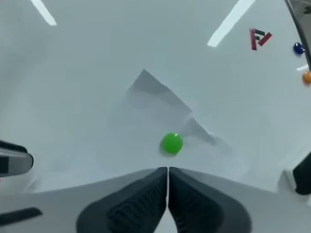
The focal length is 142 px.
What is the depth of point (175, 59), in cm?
23.8
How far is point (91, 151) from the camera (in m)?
0.20
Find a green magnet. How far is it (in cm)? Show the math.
Position in the image: (171, 144)
Endpoints: (167, 154), (176, 133)
Size in pixels = sqrt((176 - 167)**2 + (154 - 133)**2) = 23 px
Physical size ~ 3.3 cm
Depth = focal length * physical size / size in pixels = 142 * 3.3 / 23 = 20.4 cm
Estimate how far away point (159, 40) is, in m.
0.25
